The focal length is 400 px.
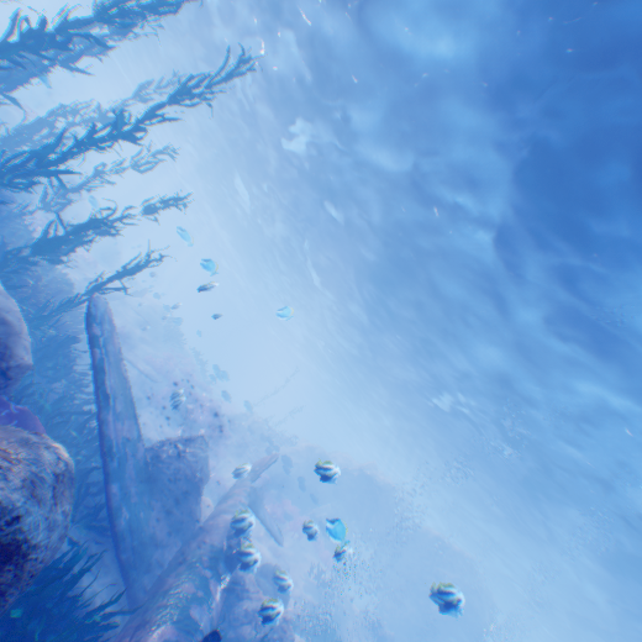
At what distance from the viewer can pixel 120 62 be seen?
39.9 meters

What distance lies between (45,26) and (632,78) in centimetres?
1122

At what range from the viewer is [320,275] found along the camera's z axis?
27.9 meters

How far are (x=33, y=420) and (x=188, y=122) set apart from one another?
32.0 m

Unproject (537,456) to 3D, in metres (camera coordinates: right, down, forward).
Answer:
(9.99, 6.21, 17.68)

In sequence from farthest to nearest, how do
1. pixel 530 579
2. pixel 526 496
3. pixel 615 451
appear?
pixel 530 579 → pixel 526 496 → pixel 615 451

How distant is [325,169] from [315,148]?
1012 millimetres

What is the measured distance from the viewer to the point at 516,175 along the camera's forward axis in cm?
1024

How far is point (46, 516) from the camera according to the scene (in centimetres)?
376

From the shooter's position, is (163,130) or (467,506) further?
(163,130)

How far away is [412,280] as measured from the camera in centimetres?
1783

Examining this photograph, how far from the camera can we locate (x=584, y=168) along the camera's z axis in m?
8.67

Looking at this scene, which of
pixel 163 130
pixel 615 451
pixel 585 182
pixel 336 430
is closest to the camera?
pixel 585 182

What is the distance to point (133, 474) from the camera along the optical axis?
896 cm

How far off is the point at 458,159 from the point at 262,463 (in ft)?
42.6

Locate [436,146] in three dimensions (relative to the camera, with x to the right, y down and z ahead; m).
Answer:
(3.60, -5.42, 12.00)

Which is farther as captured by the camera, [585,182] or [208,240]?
[208,240]

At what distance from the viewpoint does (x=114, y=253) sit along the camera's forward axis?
110 feet

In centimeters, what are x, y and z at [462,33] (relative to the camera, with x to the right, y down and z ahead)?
(342, -692, 927)

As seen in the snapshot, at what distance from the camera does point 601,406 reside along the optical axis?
12.5 metres

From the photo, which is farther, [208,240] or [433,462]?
[208,240]

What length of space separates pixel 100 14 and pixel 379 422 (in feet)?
119

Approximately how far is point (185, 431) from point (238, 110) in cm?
1872
